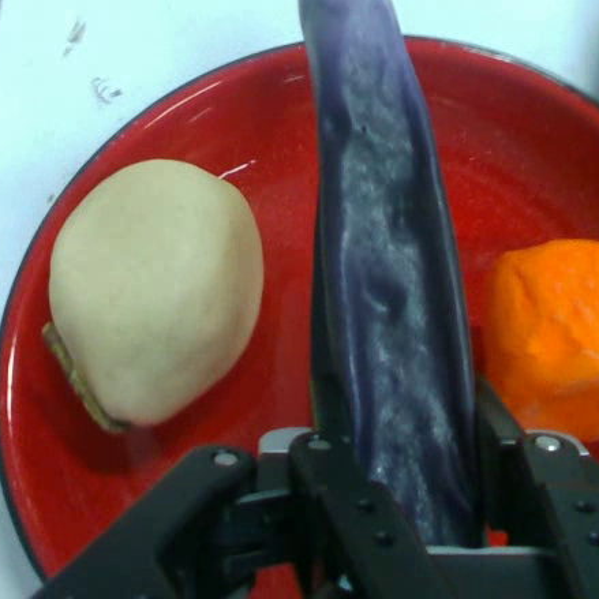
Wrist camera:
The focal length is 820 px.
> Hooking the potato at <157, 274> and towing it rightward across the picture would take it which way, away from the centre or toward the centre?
toward the centre
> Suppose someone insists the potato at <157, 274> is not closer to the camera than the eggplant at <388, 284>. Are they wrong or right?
right
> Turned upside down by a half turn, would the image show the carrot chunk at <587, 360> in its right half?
no
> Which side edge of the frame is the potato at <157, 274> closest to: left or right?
left
